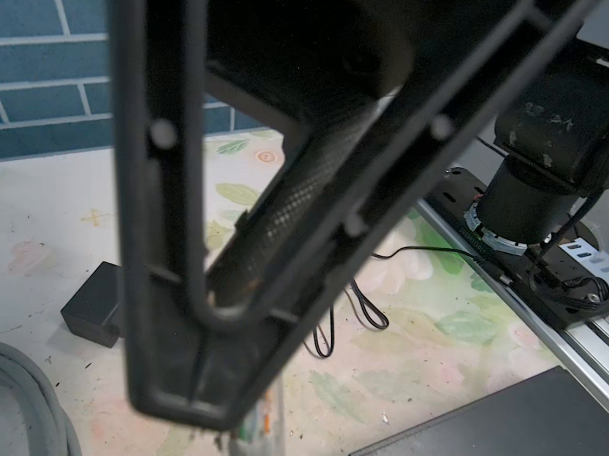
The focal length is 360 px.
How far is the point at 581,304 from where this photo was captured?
32.0cm

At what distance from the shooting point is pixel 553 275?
336mm

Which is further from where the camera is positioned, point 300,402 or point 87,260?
point 87,260

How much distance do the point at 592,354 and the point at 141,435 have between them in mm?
335

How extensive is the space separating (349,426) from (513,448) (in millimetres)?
90

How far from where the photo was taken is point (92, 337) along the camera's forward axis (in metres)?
0.23

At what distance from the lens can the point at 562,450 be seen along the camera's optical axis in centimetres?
21.4

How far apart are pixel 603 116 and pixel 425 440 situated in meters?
0.22

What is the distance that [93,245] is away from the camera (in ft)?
0.97

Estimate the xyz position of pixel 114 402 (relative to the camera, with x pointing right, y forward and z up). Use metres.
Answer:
(-0.119, 0.202, -0.102)

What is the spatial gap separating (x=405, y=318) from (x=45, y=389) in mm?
260

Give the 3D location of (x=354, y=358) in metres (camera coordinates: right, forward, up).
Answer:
(0.035, 0.260, -0.089)

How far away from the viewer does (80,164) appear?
1.240ft

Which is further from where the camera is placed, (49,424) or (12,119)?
(12,119)

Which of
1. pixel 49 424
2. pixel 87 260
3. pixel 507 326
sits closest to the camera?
pixel 49 424

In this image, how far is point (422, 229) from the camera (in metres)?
0.39

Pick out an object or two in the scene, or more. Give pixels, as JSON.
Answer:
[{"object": "clear plastic latch plug", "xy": [266, 437]}]

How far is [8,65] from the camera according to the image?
0.37 meters
